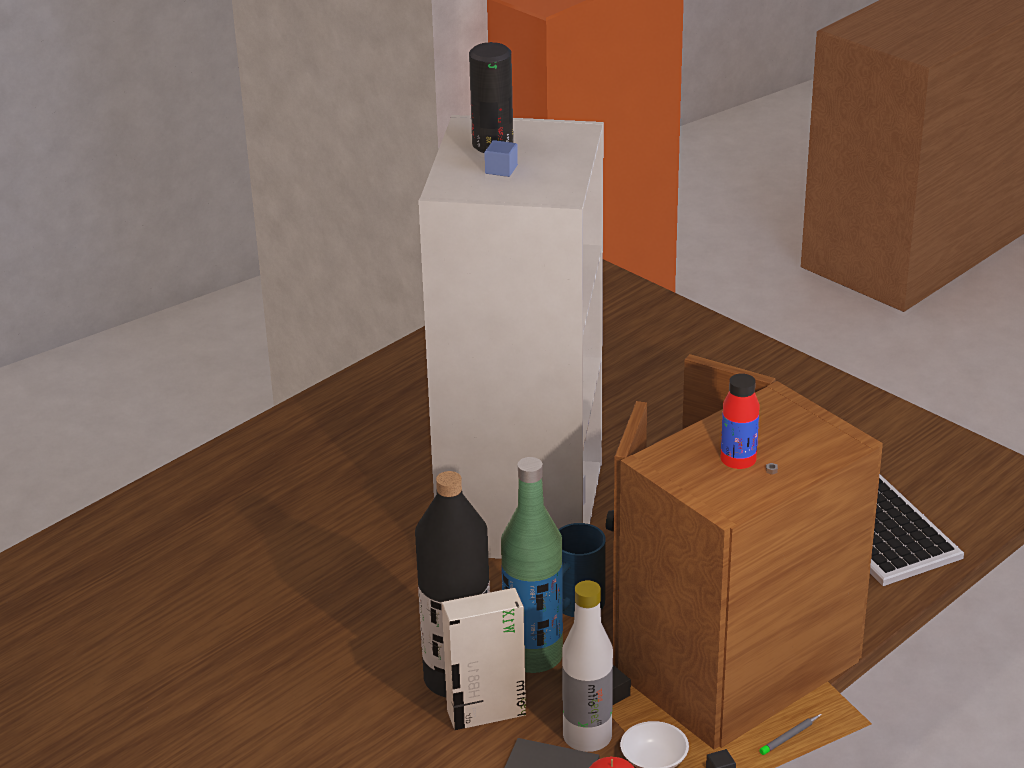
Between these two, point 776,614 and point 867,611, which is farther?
point 867,611

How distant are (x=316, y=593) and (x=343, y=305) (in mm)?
1469

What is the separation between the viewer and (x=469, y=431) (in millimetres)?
2669

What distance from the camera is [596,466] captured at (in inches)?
115.89

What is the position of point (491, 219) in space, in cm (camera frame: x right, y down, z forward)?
(-2.5, -20.1, 248.6)

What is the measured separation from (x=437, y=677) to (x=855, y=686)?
5.064 feet

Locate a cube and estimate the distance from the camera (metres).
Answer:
[501,158], 2.521 metres

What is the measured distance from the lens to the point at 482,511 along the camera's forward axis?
2.740 metres

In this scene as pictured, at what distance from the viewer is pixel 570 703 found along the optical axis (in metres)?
2.435

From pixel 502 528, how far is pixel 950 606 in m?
1.604

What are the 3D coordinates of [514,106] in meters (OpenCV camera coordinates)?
(0.005, -0.505, 3.694)

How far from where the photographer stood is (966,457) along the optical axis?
9.693 ft

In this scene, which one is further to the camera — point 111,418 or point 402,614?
point 111,418

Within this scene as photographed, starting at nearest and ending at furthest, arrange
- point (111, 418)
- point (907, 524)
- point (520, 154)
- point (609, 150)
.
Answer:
point (520, 154), point (907, 524), point (609, 150), point (111, 418)

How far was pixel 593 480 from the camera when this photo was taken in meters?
2.916

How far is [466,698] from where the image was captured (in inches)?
97.57

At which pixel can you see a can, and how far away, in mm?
[491,94], 2535 mm

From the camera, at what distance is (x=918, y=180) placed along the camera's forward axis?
4.782 metres

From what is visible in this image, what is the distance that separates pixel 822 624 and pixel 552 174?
65.0cm
